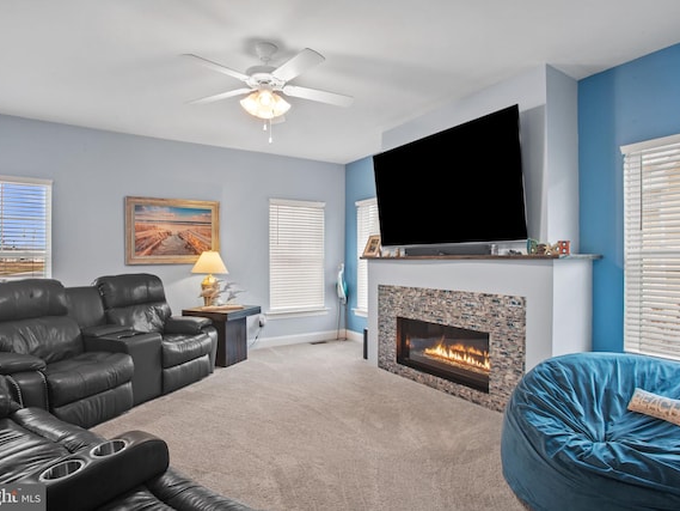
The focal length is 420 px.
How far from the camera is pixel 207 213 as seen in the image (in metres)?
5.53

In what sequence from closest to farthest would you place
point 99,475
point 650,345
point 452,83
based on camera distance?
point 99,475 < point 650,345 < point 452,83

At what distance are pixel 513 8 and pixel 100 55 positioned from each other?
2.81m

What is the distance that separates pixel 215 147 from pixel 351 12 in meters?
3.52

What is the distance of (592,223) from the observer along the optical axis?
335 cm

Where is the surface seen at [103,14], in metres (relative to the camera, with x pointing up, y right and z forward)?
(1.44, -1.42, 2.57)

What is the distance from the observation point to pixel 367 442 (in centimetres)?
291

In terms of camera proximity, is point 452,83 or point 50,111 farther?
point 50,111

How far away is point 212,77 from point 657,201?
349cm

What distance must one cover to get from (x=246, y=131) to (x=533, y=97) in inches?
120

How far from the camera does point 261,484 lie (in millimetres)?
2386

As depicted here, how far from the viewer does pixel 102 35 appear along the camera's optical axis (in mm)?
2802

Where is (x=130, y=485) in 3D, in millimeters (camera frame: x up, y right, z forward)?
(-787, -717, 1466)

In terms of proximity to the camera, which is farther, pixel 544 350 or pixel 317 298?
pixel 317 298

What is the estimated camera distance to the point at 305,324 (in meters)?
6.32

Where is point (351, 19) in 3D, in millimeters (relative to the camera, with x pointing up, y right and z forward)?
(1451, 74, 2619)

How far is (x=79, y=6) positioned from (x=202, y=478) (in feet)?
9.22

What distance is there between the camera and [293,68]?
2747 millimetres

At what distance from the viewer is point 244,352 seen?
523cm

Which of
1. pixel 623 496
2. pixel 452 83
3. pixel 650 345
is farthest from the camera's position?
pixel 452 83

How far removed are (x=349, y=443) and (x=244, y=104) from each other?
2523 millimetres

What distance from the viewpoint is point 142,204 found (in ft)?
16.8

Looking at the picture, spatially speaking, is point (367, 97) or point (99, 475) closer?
point (99, 475)
